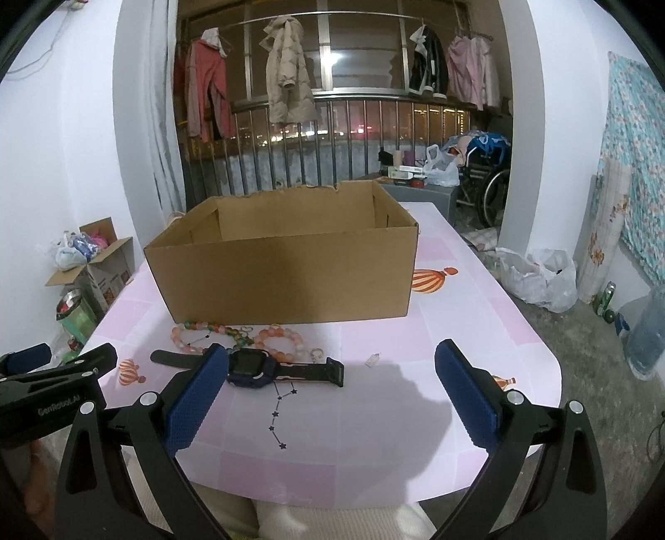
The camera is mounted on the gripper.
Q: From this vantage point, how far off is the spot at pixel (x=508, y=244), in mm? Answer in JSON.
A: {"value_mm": 1209}
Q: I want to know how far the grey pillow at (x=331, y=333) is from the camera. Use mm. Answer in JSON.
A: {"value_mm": null}
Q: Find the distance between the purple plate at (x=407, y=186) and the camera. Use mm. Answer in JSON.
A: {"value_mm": null}
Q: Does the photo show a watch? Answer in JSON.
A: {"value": true}
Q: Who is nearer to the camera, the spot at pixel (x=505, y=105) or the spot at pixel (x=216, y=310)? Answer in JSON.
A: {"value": "spot at pixel (x=216, y=310)"}
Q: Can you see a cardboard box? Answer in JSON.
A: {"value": true}
